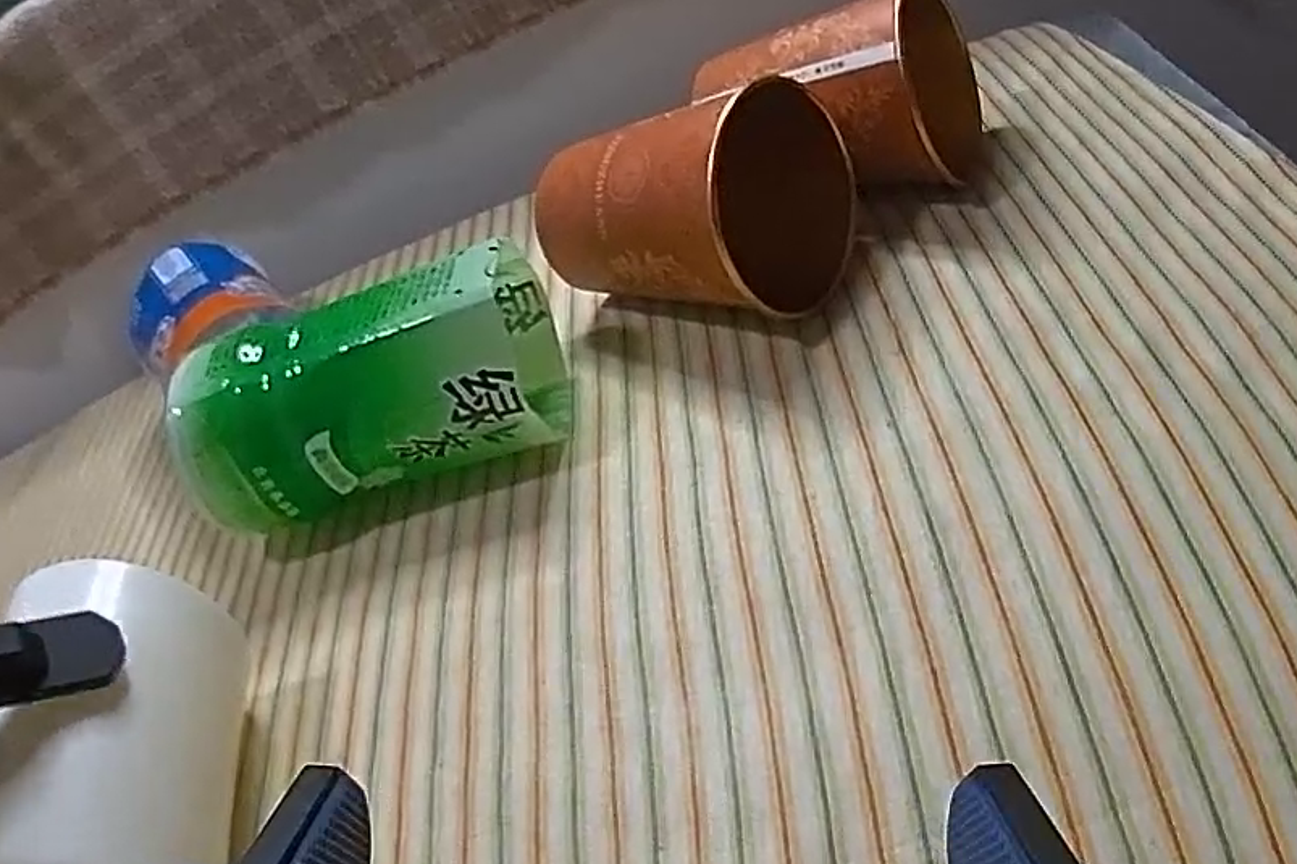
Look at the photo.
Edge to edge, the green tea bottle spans 5.7 cm.
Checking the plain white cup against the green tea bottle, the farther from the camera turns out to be the green tea bottle.
